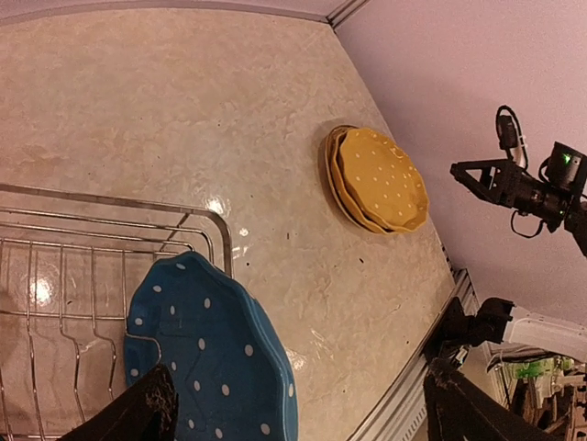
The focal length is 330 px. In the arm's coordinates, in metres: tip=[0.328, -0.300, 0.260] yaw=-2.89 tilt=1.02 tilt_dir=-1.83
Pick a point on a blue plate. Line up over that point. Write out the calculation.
Blue plate: pixel (223, 354)
Spot straight below the gripper: (152, 354)
Gap right in the picture ≈ 0.022 m
Gap up in the picture ≈ 0.007 m
Picture right, in the arm's axes = (cos(yaw), sin(yaw)) = (cos(-2.89), sin(-2.89)) = (-0.969, -0.249)
Picture up, in the arm's axes = (-sin(yaw), cos(yaw)) = (0.249, -0.969)
Move = gap right × picture right + gap up × picture up = 0.022 × (-0.969, -0.249) + 0.007 × (0.249, -0.969) = (-0.020, -0.012) m
Target = tip + move = (0.328, -0.300) + (-0.020, -0.012) = (0.308, -0.312) m
Length of the move = √((-0.020)² + (-0.012)²) = 0.023 m
Already lined up (within 0.02 m)? 0.023 ≥ 0.02, so no
